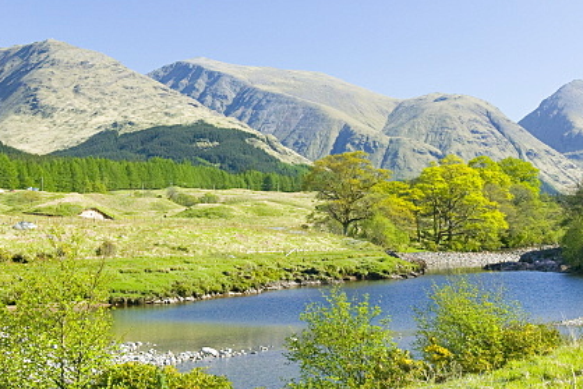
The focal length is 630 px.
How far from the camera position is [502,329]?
74.7ft

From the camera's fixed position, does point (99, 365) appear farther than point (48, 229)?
No

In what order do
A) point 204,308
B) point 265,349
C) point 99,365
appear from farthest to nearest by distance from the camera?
point 204,308 → point 265,349 → point 99,365

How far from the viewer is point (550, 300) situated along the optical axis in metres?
49.7

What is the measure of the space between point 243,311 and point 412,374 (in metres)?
27.9

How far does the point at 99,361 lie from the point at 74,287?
1956mm

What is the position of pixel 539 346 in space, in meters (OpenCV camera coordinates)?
(7.34, 4.59, 19.93)

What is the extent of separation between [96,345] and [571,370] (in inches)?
390

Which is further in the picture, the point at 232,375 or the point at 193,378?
the point at 232,375

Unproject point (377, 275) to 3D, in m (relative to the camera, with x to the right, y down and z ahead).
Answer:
(8.75, 8.62, 68.48)

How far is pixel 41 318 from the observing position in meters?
14.0

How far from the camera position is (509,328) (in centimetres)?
2332

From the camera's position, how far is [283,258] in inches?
2710

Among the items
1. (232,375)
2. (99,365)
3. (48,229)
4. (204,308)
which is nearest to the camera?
(99,365)

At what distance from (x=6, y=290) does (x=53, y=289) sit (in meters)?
1.37

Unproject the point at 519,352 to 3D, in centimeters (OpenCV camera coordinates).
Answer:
(677, 477, 1994)

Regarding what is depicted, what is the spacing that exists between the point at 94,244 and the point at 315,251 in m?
25.4

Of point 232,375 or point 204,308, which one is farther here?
point 204,308

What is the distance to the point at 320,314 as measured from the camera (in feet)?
76.6

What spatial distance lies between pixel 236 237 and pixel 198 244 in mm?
7917

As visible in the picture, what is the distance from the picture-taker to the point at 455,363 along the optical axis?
20318mm

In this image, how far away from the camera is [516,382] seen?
509 inches

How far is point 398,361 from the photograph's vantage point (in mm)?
20769
